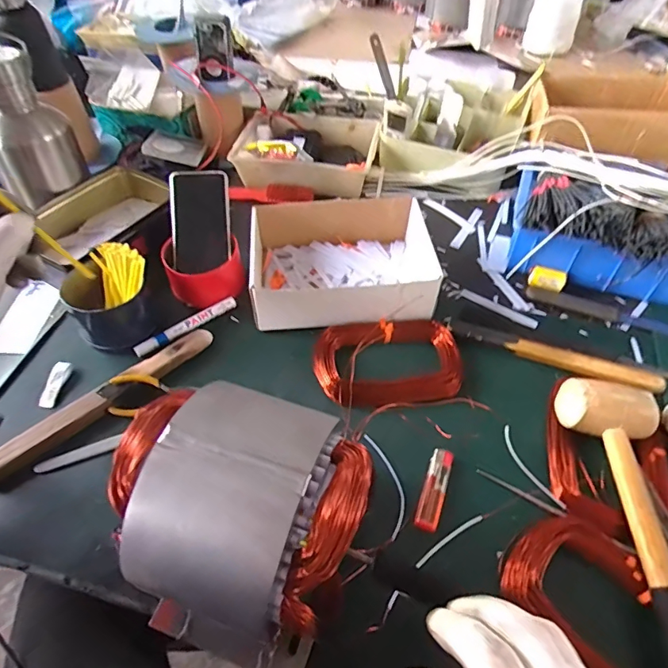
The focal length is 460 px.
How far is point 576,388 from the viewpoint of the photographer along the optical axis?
494 millimetres

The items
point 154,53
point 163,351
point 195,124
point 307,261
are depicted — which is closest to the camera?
point 163,351

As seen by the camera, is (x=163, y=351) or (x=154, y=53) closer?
(x=163, y=351)

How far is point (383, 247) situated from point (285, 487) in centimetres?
50.7

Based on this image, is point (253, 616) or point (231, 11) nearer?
point (253, 616)

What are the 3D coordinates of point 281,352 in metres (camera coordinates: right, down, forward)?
(-0.072, 0.026, 0.628)

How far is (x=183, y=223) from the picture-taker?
0.64 m

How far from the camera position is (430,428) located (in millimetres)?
508

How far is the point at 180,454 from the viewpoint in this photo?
11.45 inches

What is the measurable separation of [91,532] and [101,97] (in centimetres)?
82.8

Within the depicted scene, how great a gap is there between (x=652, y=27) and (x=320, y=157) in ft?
3.51

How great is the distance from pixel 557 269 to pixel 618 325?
11.1 centimetres

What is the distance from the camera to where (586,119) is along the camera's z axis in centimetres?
70.8

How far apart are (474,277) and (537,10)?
35.99 inches

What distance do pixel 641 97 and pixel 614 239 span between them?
43.5 centimetres

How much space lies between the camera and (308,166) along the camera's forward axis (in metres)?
0.77

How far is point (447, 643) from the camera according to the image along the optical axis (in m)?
0.24

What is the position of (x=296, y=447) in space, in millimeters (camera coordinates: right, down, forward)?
(-24, 73, 297)

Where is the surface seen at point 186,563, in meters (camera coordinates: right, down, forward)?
(-0.089, 0.138, 0.275)

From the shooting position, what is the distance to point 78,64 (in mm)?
1048

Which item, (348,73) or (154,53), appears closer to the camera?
(154,53)

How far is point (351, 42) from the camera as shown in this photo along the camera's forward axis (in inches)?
49.87

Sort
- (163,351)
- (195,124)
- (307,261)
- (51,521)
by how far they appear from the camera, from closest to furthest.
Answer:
(51,521)
(163,351)
(307,261)
(195,124)
